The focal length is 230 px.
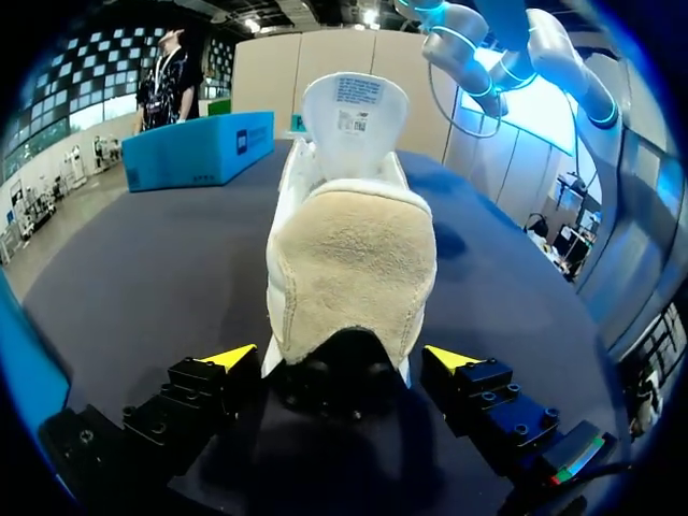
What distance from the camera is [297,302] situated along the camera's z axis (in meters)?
0.073

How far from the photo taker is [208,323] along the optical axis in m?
0.151

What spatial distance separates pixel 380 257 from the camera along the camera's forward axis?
0.068 m

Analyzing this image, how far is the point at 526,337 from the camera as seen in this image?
16.6 centimetres

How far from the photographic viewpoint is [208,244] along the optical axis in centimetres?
23.0

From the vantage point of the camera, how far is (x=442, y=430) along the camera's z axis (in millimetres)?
106

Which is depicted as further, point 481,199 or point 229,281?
point 481,199

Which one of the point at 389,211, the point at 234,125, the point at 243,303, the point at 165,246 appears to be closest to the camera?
the point at 389,211

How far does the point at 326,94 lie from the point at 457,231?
11.10 inches

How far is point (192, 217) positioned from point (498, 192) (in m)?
2.672

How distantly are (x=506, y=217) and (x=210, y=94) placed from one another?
7.827 meters

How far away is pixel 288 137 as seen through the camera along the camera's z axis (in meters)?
1.551

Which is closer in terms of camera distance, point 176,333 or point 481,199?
point 176,333

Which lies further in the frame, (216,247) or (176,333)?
(216,247)

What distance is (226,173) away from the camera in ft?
1.248

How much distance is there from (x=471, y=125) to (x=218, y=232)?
7.392 feet

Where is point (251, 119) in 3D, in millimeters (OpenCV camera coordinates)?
(-215, -340, 428)

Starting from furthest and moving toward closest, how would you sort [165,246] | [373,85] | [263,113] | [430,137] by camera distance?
[430,137] > [263,113] > [165,246] > [373,85]

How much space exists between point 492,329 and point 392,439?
5.50 inches

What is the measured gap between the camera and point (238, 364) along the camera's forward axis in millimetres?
80

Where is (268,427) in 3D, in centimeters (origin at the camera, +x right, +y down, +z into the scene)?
(-4.3, 9.5, 10.2)

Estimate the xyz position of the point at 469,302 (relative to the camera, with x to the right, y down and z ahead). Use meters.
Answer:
(0.128, 0.039, 0.201)

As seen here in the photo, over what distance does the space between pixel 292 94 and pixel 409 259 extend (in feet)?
8.473
